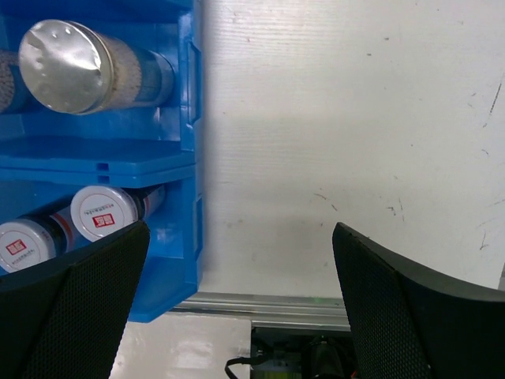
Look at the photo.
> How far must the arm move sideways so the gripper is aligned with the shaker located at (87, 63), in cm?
The left/right gap between the gripper fingers and the shaker located at (87, 63) measures 10.0 centimeters left.
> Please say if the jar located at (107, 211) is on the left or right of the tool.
To line up with the jar located at (107, 211), the gripper must shift left.
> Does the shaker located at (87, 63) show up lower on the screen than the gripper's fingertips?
No.
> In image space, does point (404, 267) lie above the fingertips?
No.
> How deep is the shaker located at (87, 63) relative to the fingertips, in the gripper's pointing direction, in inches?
Looking down the gripper's axis, the fingertips are behind the shaker located at (87, 63) by 4.2 inches.
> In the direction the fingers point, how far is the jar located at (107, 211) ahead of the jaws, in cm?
The forward offset of the jar located at (107, 211) from the gripper's fingertips along the gripper's pointing direction is 8.6 centimeters.
